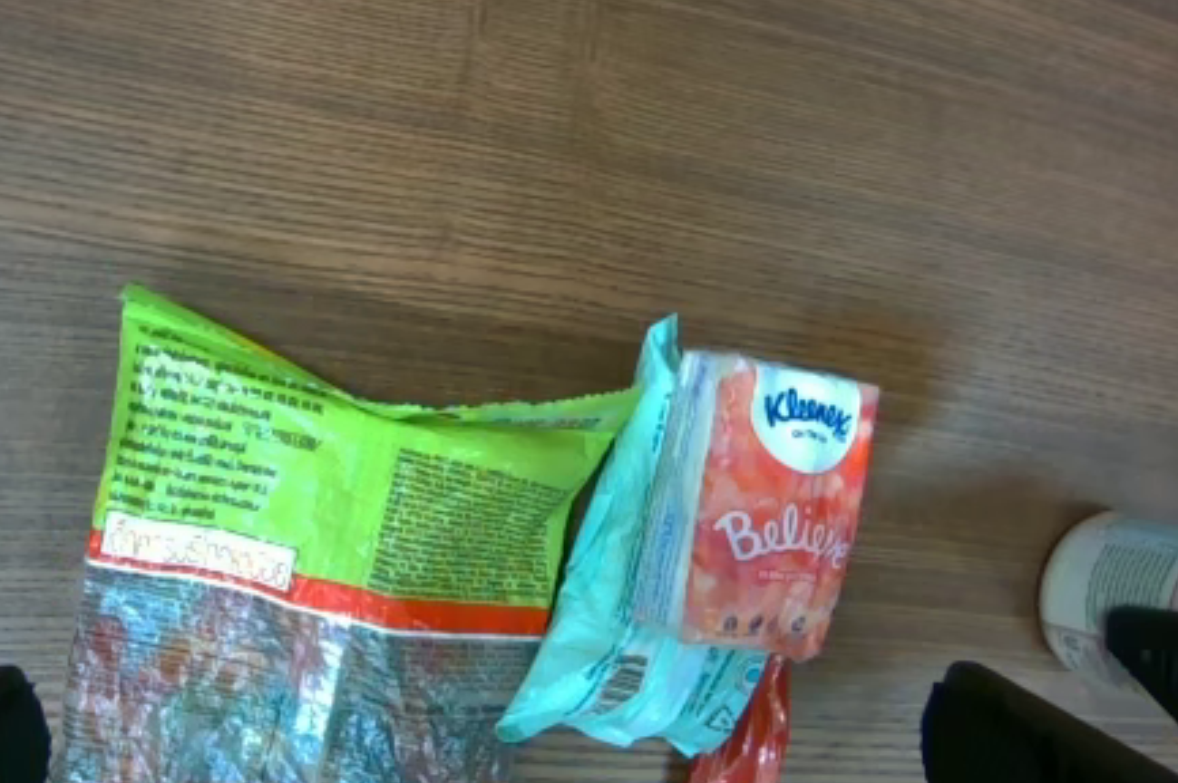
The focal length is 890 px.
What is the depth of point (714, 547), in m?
0.218
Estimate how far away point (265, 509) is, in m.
0.228
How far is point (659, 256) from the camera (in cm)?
28.4
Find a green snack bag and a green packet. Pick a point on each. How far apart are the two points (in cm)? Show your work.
Green snack bag: at (319, 572), depth ≈ 23.1 cm
Green packet: at (624, 683), depth ≈ 24.6 cm
Gap in the image plane ≈ 8.9 cm
Depth gap = 24.6 - 23.1 = 1.5 cm
Straight-line distance = sqrt(gap in the image plane^2 + depth gap^2) = sqrt(8.9^2 + 1.5^2) = 9.0 cm
